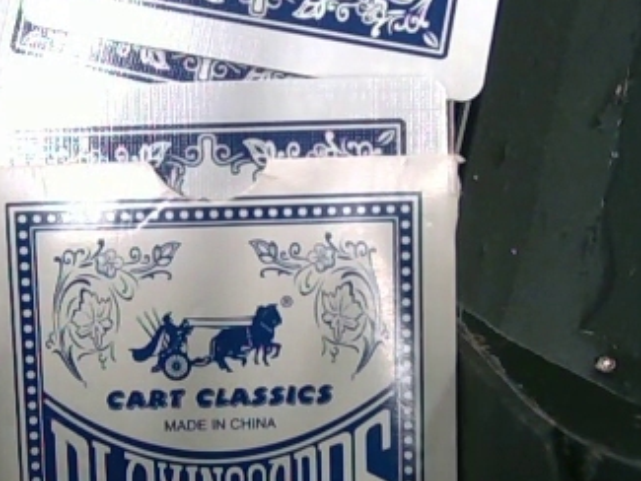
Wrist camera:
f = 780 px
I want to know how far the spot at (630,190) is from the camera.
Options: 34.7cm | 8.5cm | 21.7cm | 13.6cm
34.7cm
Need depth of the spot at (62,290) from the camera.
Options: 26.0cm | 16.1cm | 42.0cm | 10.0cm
10.0cm
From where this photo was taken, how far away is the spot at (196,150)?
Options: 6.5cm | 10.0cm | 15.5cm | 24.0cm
10.0cm
